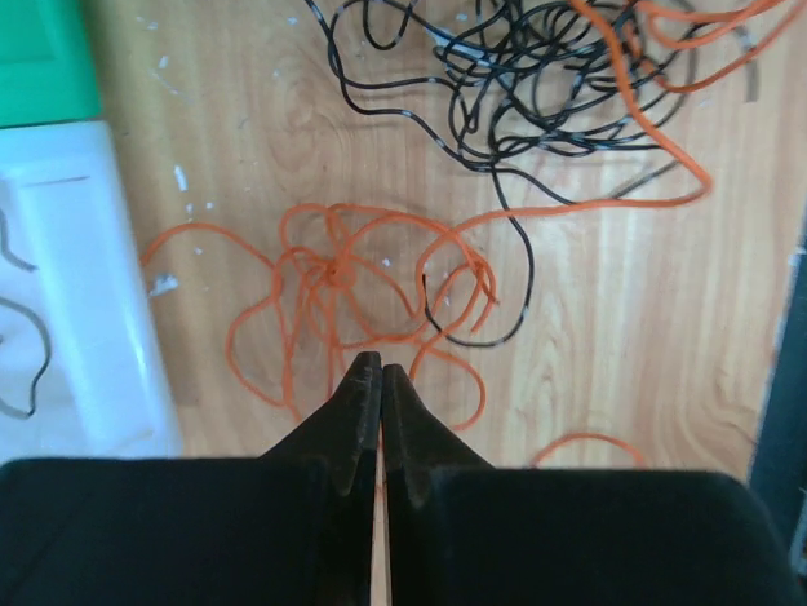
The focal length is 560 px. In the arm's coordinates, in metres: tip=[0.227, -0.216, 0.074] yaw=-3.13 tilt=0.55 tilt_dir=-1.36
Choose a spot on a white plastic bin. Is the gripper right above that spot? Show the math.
White plastic bin: at (41, 169)
Spot straight below the gripper: (404, 300)
Offset right in the picture ~ -0.098 m
Offset up in the picture ~ 0.049 m
Picture right, in the arm's axes = (cos(yaw), sin(yaw)) = (cos(-3.13), sin(-3.13)) = (-1.000, -0.012)
Picture up, in the arm's axes = (-sin(yaw), cos(yaw)) = (0.012, -1.000)
Move = offset right * picture right + offset up * picture up = -0.098 * (-1.000, -0.012) + 0.049 * (0.012, -1.000) = (0.099, -0.048) m
Goal = tip + move = (0.227, -0.216) + (0.099, -0.048) = (0.326, -0.264) m
Distance to move = sqrt(0.099**2 + (-0.048)**2) = 0.110 m
Lined up (within 0.02 m)? 0.110 >= 0.02, so no
